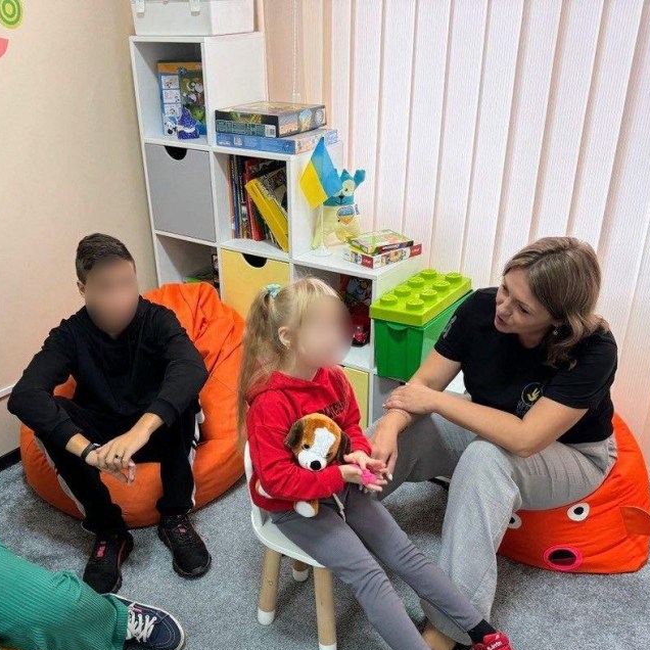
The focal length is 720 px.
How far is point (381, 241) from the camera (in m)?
2.205
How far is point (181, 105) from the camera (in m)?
2.404
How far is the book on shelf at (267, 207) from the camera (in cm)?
234.8
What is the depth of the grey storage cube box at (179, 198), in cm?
249.6
